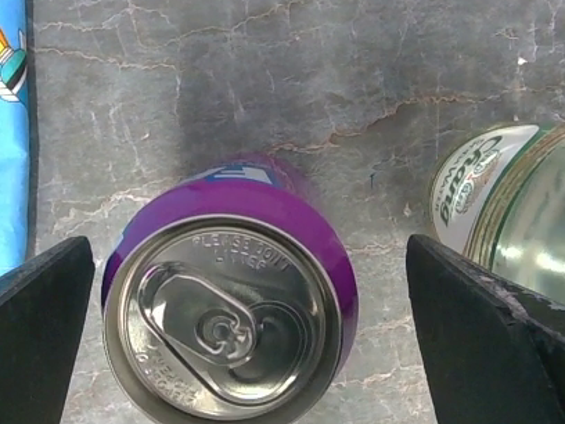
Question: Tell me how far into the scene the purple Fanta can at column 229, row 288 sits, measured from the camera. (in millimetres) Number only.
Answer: 120

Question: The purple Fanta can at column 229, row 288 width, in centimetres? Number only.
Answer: 6

